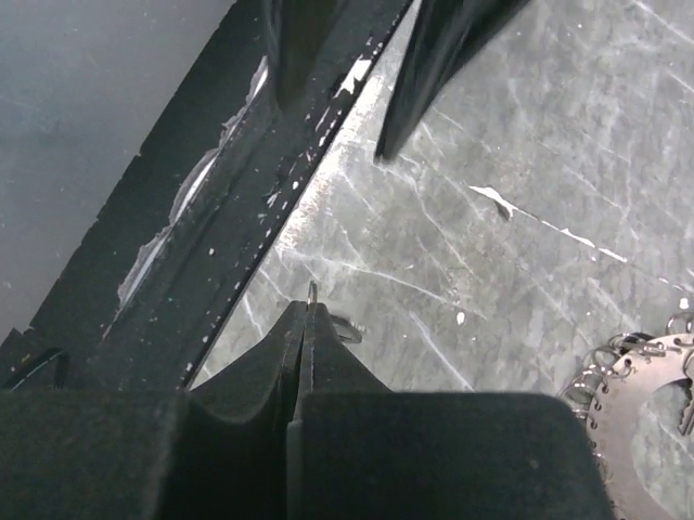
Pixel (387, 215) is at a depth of 32.5 centimetres.
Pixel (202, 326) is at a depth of 31.1 centimetres.
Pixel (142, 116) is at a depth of 33.7 centimetres.
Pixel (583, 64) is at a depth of 34.4 centimetres.
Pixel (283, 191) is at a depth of 32.8 centimetres.
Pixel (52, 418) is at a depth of 3.1 centimetres.
